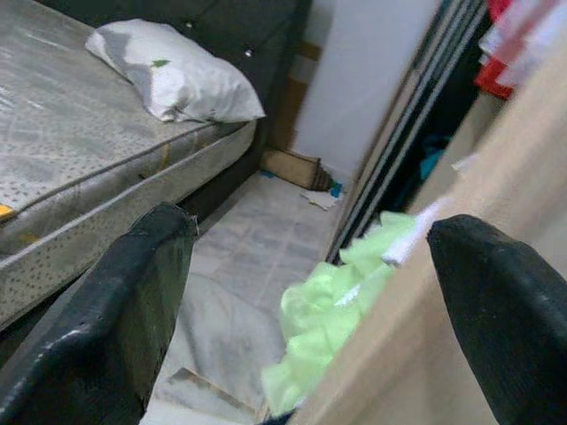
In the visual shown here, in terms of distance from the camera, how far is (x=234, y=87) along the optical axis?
3.578ft

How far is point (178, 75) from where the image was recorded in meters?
1.00

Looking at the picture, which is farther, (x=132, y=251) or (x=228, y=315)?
(x=228, y=315)

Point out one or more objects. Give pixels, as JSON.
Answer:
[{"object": "green garment", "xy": [332, 311]}]

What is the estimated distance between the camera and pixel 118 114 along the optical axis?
0.94m

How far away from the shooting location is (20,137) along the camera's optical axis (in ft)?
2.39

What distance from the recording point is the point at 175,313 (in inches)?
3.51

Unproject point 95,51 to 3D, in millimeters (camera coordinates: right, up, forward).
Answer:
(-641, 542, 1237)

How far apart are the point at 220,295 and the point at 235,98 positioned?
595 millimetres

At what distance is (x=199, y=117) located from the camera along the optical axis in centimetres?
105.5

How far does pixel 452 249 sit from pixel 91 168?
764mm

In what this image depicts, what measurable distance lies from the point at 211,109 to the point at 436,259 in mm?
1037

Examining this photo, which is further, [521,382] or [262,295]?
[262,295]

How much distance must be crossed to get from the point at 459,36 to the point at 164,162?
0.74 m

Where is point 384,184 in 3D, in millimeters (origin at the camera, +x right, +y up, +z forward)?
(269, 67, 963)

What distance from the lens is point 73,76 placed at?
1.05 m

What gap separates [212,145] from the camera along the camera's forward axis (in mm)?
1104

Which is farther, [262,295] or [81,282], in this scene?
[262,295]
